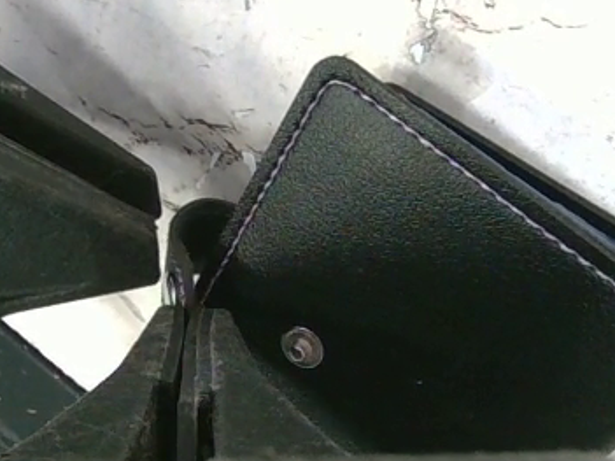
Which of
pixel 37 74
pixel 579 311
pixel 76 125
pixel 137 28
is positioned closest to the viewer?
pixel 579 311

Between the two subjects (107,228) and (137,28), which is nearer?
(107,228)

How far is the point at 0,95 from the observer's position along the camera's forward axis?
0.136 meters

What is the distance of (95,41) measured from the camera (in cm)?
17.8

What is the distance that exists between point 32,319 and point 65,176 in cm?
11.3

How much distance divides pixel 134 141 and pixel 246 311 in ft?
0.195

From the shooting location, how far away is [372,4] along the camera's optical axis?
142mm

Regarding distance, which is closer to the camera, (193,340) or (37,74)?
(193,340)

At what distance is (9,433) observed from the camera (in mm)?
258

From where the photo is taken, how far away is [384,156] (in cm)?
12.8

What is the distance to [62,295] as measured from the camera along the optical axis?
5.42 inches

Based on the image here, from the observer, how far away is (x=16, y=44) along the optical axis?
0.630 ft

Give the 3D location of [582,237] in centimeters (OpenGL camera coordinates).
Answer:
(4.2, -0.1, -12.1)

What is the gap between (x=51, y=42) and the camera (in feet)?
0.608

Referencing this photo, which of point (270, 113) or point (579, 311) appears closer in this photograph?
point (579, 311)

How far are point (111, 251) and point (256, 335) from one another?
1.32 inches

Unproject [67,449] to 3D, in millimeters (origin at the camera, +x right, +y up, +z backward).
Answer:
(-25, -23, -76)

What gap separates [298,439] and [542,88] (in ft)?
0.261

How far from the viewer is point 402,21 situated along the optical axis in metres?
0.141

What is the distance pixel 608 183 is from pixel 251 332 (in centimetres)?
6.9

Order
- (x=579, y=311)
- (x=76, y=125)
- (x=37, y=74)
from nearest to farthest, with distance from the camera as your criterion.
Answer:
(x=579, y=311) < (x=76, y=125) < (x=37, y=74)

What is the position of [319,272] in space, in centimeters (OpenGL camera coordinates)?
(0.2, -0.8, -13.9)

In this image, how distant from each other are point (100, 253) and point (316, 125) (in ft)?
0.146
